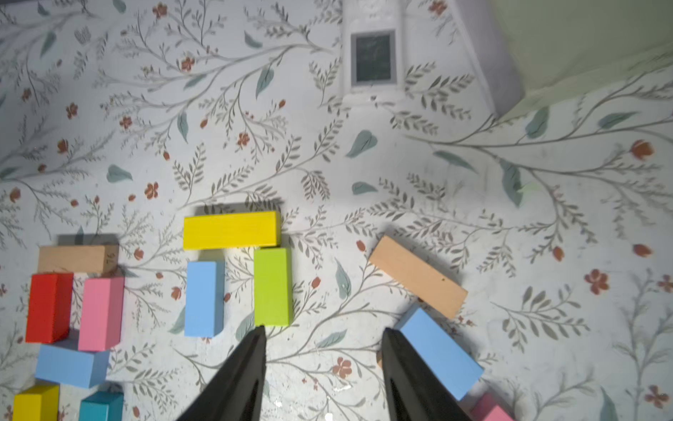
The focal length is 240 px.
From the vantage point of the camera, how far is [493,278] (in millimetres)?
204

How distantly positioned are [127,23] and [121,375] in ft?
1.159

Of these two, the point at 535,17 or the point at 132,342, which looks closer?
the point at 535,17

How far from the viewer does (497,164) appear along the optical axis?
0.695 feet

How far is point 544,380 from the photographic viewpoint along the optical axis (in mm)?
193

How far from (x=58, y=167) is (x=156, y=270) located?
16.8 centimetres

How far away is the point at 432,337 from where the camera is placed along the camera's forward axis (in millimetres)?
190

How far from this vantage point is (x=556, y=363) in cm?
19.3

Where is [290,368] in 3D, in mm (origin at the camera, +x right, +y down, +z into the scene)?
(-40, 128, 210)

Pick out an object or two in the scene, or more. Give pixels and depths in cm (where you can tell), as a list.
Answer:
- yellow crosspiece [230,229]: 21.3 cm
- pink block [491,411]
- green block [274,287]: 20.4 cm
- loose blue block [439,353]: 18.9 cm
- light blue leg [202,298]: 20.9 cm
- tan block [417,275]: 19.6 cm

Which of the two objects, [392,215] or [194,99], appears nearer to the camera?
[392,215]

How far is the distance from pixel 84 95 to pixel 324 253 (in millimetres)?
322

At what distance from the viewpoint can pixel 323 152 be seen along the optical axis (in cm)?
22.7

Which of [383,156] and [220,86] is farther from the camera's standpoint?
[220,86]

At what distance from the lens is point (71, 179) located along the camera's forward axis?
250 millimetres

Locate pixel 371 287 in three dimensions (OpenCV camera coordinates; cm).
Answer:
(2.9, 6.2, 21.2)

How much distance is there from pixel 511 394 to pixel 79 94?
506 mm

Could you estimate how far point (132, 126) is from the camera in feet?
0.819
